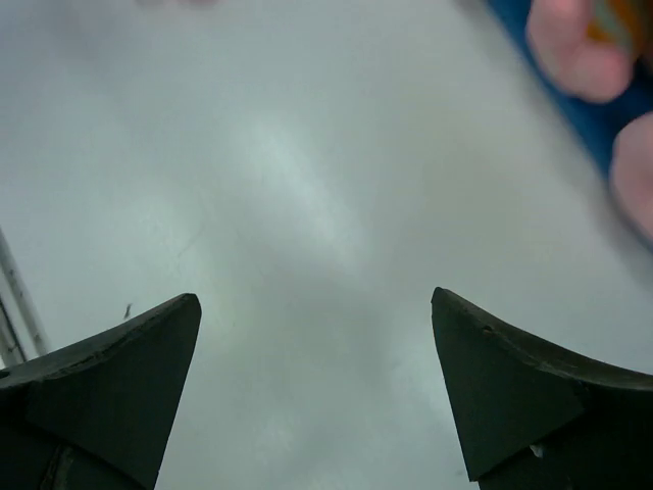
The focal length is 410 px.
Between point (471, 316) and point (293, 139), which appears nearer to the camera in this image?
point (471, 316)

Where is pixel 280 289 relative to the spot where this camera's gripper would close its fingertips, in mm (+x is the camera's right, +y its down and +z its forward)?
(-34, 14, 177)

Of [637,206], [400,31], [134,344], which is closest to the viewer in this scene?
[134,344]

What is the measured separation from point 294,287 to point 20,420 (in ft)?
0.86

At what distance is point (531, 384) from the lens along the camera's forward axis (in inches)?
2.94

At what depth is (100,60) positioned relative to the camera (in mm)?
378

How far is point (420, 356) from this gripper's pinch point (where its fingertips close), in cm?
18.7

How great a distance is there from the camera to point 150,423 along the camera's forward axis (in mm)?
108

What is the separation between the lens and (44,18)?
0.39 meters

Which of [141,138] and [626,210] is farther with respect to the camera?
[141,138]

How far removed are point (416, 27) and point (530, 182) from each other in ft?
0.56

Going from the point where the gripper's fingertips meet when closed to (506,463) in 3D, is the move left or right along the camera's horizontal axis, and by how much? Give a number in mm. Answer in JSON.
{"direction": "right", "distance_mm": 44}

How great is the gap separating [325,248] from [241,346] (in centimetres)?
10.3

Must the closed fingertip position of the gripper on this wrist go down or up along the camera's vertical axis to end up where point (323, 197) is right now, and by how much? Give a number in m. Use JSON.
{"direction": "up", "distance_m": 0.061}

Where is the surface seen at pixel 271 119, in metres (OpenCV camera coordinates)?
(-0.050, -0.112, 0.353)

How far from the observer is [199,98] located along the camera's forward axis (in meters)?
0.36

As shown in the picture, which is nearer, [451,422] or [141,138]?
[451,422]

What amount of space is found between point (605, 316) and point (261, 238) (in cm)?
27.4

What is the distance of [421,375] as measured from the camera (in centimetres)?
30.5

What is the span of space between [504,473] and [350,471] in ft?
0.79

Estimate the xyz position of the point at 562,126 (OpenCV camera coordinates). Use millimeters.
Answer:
(194, -101, 331)

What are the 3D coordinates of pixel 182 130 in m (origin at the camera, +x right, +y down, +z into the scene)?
(-0.131, -0.105, 0.358)

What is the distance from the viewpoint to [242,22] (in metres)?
0.37

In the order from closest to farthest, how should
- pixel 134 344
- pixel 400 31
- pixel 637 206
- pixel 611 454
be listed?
pixel 611 454, pixel 134 344, pixel 637 206, pixel 400 31

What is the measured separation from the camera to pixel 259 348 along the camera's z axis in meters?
0.32

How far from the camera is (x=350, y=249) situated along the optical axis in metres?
0.33

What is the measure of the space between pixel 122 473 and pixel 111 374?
0.082 feet
